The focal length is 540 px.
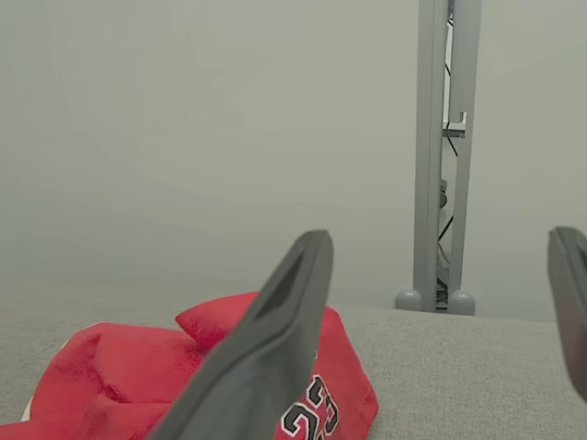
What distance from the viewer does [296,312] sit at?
0.289 feet

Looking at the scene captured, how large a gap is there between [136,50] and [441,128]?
1.323 feet

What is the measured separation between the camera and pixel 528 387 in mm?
347

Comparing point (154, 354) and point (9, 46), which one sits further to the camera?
point (9, 46)

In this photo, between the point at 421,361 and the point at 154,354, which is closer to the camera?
the point at 154,354

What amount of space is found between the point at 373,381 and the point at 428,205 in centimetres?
38.2

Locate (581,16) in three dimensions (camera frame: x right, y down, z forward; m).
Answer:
(0.333, -0.242, 0.567)

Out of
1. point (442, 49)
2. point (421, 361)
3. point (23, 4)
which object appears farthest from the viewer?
point (23, 4)

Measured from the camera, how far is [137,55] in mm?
747

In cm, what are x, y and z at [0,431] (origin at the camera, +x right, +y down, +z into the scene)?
(-13.3, 9.8, 29.0)

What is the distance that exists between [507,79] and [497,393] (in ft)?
1.388

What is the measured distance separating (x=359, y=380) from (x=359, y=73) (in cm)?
46.2

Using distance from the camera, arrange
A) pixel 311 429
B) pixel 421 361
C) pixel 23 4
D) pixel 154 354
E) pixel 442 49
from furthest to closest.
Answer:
pixel 23 4 > pixel 442 49 > pixel 421 361 > pixel 154 354 > pixel 311 429

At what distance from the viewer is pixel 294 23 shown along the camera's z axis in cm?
67.7

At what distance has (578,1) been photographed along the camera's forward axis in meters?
0.563

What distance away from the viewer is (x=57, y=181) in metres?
0.839

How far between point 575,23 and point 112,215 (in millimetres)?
671

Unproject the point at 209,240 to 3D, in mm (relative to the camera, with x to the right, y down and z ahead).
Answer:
(-114, 29, 807)

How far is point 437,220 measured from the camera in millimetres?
715

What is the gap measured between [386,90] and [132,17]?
1.089 feet

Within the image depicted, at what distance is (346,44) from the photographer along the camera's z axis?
0.666 meters

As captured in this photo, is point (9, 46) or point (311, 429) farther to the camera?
point (9, 46)

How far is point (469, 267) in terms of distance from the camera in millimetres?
721
